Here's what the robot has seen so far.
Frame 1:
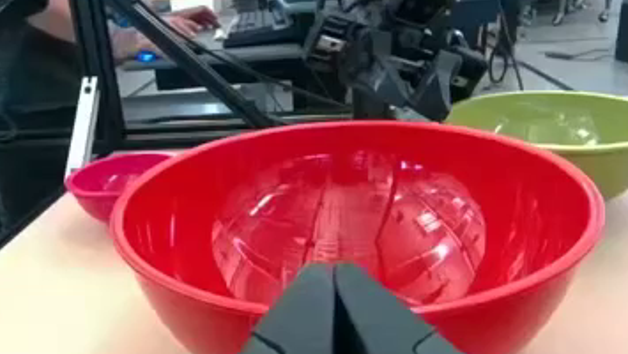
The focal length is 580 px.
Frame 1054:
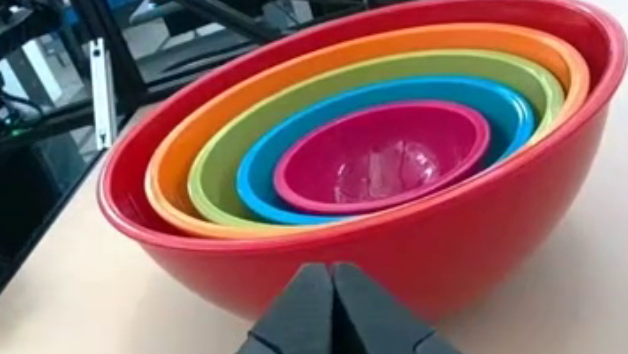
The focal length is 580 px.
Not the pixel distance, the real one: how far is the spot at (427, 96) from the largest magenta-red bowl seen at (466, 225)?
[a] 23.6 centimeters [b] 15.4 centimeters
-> b
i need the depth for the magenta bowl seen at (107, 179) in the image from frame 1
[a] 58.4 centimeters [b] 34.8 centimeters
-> a
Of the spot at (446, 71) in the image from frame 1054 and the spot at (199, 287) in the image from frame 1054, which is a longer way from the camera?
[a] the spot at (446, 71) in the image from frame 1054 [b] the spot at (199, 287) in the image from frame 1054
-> a
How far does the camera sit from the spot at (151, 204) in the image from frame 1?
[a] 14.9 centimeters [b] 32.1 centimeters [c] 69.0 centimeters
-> b
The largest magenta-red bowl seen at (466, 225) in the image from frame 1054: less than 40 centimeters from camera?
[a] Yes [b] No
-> a
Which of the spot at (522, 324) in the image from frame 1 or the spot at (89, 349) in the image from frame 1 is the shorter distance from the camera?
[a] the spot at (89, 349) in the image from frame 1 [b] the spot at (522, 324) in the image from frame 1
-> b
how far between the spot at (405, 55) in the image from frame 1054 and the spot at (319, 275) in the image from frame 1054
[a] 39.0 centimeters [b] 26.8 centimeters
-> b
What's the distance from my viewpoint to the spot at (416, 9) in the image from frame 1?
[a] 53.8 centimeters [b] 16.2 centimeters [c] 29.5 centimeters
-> a
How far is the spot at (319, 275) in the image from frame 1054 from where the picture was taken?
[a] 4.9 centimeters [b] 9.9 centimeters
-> b
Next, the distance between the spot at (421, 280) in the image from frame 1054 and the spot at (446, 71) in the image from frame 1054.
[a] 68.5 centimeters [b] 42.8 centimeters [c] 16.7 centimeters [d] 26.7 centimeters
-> c
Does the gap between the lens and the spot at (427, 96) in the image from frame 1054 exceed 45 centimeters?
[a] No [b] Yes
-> a
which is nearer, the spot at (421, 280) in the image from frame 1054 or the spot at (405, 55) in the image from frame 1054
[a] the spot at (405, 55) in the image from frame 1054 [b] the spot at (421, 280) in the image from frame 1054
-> b
